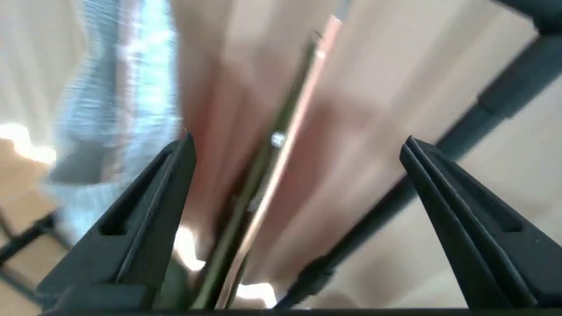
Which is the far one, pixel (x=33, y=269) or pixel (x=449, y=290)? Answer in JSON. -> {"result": "pixel (x=33, y=269)"}
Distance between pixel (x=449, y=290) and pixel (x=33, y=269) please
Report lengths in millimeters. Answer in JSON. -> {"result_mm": 1091}
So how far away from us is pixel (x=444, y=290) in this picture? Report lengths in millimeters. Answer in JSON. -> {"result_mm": 653}
